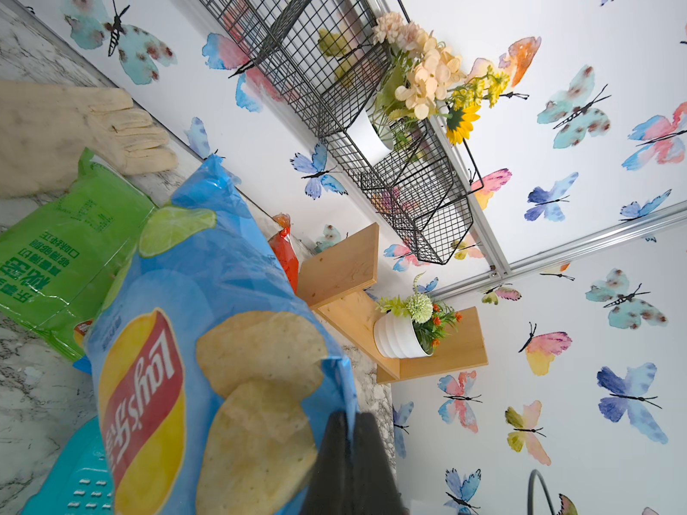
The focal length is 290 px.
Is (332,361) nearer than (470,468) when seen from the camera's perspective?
Yes

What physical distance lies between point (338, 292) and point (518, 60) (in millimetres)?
462

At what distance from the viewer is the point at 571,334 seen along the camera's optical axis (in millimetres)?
702

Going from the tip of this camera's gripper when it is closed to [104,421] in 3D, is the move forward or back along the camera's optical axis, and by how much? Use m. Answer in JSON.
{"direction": "forward", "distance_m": 0.043}

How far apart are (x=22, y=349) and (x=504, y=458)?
875 millimetres

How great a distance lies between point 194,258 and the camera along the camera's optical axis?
0.144 m

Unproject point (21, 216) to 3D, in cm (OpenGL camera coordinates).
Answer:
(-36.6, 4.4, -33.5)

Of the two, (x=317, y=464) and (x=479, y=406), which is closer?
(x=317, y=464)

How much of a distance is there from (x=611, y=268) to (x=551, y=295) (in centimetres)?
14.3

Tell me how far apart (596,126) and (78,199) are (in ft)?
2.650

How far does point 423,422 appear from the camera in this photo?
81.8cm

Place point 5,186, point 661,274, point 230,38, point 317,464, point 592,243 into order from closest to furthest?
point 317,464 < point 5,186 < point 230,38 < point 661,274 < point 592,243

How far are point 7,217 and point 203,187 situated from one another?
0.309 m

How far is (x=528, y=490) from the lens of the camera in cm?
61.5

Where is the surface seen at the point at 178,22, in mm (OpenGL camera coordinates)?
(-245, 327, -439)

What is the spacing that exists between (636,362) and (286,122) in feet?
2.835

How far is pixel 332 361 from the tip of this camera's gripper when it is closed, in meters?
0.020

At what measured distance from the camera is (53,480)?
0.219 metres

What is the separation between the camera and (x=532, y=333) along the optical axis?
75.7 centimetres

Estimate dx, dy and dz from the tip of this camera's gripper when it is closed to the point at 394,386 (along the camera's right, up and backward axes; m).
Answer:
(0.163, -0.340, -0.832)

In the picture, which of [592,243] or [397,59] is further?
[592,243]

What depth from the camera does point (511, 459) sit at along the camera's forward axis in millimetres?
658

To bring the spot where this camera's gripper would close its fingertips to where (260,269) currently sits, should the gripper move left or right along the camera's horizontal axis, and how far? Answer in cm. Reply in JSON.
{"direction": "left", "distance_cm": 4.1}

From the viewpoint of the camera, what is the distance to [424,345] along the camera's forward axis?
697 millimetres

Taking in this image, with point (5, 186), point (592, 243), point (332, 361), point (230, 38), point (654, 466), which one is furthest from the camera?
point (592, 243)

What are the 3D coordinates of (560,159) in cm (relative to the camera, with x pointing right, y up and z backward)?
(44.7, 18.8, -59.0)

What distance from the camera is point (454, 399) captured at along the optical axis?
2.616 ft
